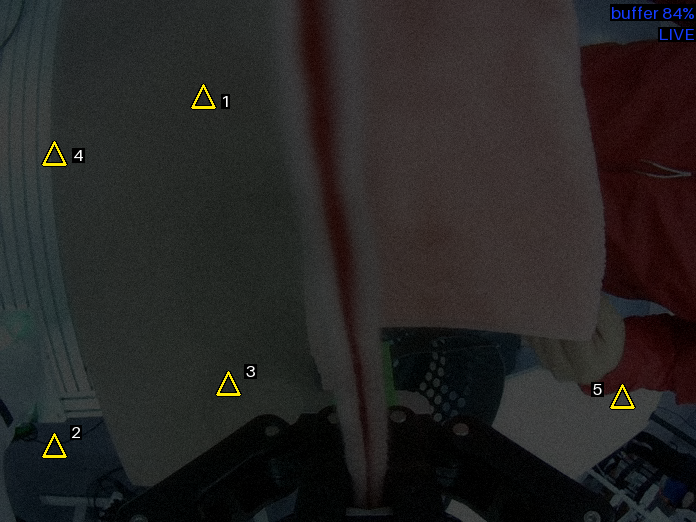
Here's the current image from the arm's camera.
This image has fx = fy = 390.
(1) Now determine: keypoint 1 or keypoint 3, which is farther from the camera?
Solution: Keypoint 3
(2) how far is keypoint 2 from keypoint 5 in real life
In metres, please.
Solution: ~2.316 m
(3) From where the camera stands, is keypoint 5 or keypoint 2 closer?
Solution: Keypoint 5
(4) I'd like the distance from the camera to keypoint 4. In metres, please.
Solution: ~0.396 m
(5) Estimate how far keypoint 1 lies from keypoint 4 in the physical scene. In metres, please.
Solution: ~0.216 m
